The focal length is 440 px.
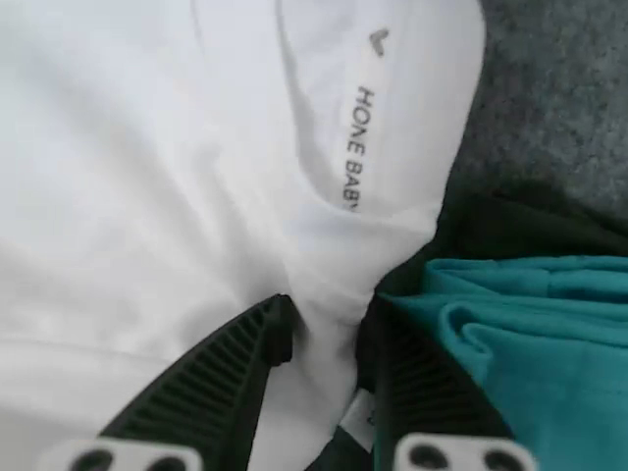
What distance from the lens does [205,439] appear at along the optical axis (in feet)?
0.27

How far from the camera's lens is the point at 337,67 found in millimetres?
119

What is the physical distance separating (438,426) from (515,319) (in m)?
0.04

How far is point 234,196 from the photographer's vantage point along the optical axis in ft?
0.41

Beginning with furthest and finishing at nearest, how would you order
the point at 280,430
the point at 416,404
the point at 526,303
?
the point at 280,430, the point at 526,303, the point at 416,404

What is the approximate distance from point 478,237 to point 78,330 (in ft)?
0.40

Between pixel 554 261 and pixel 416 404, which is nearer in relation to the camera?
pixel 416 404

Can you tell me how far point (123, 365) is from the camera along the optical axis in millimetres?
129

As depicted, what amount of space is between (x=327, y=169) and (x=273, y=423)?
78 mm

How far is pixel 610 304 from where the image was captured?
0.354ft

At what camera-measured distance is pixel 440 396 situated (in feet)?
0.29

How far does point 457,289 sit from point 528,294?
0.72 inches

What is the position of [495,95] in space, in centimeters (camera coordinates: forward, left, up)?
(13.6, -5.3, 4.3)

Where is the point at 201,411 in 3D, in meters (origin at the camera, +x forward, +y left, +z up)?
(0.087, 0.024, -0.034)

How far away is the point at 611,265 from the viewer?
118 mm

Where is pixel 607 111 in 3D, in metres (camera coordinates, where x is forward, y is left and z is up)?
(0.144, -0.093, 0.041)

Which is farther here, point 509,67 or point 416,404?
point 509,67

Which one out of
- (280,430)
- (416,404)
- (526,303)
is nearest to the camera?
(416,404)

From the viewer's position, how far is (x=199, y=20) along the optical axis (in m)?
0.12

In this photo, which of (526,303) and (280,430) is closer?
(526,303)

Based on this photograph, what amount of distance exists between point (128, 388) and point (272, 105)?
9.1 cm

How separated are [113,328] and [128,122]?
0.06 m

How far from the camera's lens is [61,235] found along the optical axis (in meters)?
0.12
